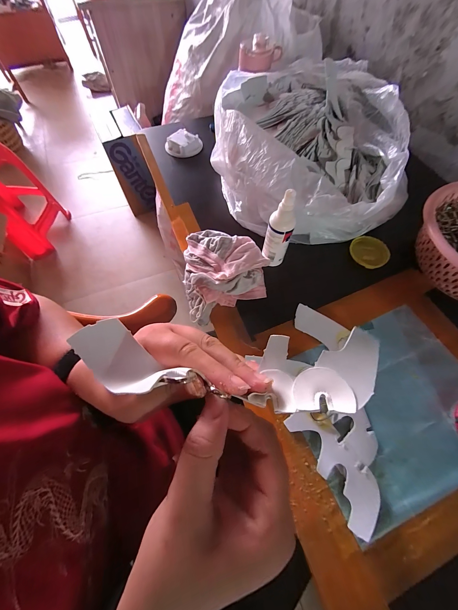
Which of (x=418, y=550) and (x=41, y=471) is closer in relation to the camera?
(x=41, y=471)

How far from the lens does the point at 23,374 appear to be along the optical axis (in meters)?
0.196

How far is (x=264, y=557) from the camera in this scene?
4.56 inches

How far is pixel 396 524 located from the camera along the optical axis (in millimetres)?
243

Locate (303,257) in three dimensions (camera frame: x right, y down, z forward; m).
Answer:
(0.132, -0.084, 0.410)

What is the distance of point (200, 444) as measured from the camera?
0.128 m

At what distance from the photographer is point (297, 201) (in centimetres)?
36.6

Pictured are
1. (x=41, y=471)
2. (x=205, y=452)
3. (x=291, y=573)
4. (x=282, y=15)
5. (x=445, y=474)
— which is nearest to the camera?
(x=205, y=452)

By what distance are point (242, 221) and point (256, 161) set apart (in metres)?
0.099

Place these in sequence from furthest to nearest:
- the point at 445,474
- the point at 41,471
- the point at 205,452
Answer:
the point at 445,474, the point at 41,471, the point at 205,452

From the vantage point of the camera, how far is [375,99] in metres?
0.383

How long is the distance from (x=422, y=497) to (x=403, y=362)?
150 millimetres

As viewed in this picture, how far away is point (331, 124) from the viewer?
0.406 m

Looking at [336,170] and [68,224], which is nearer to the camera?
[336,170]

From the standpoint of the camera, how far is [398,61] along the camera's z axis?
517 millimetres

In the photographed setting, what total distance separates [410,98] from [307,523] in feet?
2.644

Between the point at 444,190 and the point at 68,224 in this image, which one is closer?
the point at 444,190

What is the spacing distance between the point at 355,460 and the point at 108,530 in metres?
0.254

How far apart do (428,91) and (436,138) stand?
3.69 inches

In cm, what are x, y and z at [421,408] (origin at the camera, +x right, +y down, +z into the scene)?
(24.4, 13.2, 29.6)

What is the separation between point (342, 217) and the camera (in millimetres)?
367

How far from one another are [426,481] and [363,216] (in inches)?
13.84

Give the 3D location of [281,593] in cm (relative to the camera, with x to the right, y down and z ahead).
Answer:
(7.7, 42.6, 34.3)
